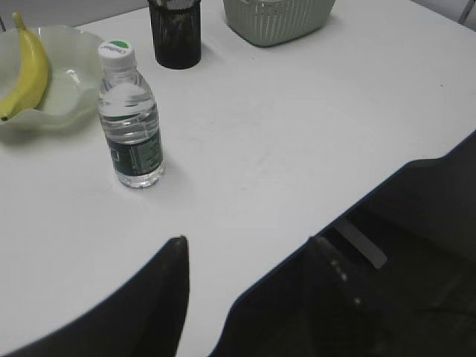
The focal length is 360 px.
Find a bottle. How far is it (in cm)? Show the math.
Pixel: (128, 111)
Edge pixels: (100, 121), (156, 106)
Size in pixels = √((156 − 100)² + (121 − 106)²) = 58 px
Real size ≈ 5.7 cm
Depth = focal length × real size / size in pixels = 360 × 5.7 / 58 = 35.4 cm
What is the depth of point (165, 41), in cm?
56.9
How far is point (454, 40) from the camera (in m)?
0.729
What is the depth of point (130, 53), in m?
0.325
